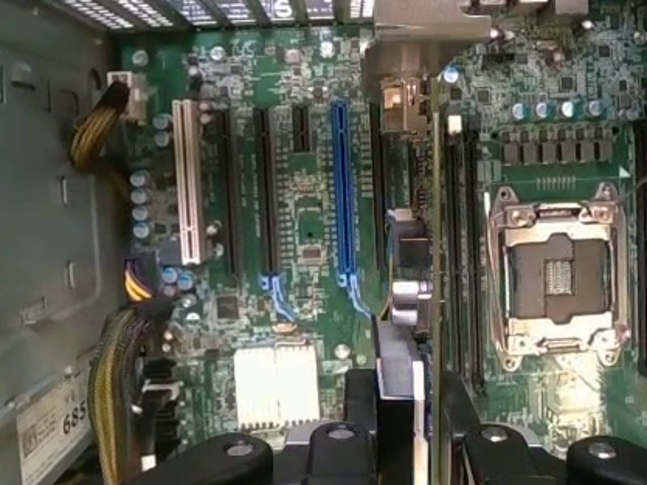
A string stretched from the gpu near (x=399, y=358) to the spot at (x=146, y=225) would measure 21 cm.
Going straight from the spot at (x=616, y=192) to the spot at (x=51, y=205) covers 28 cm.
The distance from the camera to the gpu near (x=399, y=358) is 16 cm.
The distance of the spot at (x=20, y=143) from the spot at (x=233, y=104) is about 11 cm.
